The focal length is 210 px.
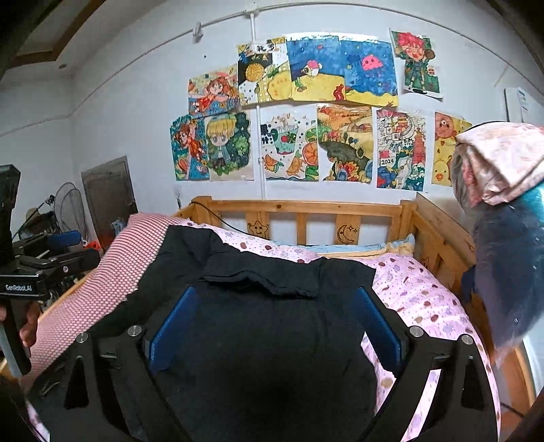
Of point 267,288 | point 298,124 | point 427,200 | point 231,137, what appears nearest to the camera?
point 267,288

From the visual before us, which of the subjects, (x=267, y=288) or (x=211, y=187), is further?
(x=211, y=187)

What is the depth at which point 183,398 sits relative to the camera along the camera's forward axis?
0.656 ft

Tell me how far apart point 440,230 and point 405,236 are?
27.9cm

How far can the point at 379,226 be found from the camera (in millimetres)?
940

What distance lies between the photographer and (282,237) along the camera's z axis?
3.575ft

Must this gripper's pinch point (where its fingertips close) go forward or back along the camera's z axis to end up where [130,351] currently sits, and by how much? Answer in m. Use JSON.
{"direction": "back", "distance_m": 0.075}

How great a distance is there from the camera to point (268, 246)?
0.56 m

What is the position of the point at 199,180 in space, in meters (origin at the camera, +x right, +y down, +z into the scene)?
(-0.416, -0.282, 1.102)

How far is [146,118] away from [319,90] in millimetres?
1046

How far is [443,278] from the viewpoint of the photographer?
520 mm

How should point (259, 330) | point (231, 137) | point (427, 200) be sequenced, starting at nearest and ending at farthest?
point (259, 330) < point (427, 200) < point (231, 137)

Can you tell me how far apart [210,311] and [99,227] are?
2162 mm

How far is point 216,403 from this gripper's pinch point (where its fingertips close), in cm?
22.1

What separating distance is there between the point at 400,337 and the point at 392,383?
0.27m

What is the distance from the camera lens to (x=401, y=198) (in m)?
0.87

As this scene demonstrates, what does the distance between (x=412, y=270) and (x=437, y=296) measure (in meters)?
0.11

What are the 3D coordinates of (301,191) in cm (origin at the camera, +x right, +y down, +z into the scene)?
(13.4, -18.6, 99.1)

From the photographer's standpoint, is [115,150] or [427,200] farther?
[115,150]

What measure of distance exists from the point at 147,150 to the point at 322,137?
107.2 cm

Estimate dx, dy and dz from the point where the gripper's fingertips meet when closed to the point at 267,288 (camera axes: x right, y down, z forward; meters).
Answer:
(-0.012, 0.073, 0.260)

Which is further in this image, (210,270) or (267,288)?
(210,270)

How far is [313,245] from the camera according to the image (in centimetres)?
97.1

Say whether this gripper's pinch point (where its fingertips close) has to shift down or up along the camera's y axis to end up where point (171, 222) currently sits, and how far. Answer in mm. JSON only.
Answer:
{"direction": "up", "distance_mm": 59}

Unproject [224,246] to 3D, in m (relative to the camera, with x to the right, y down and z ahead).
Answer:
(-0.115, 0.037, 0.484)

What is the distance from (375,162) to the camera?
843 mm

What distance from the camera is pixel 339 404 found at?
0.20 metres
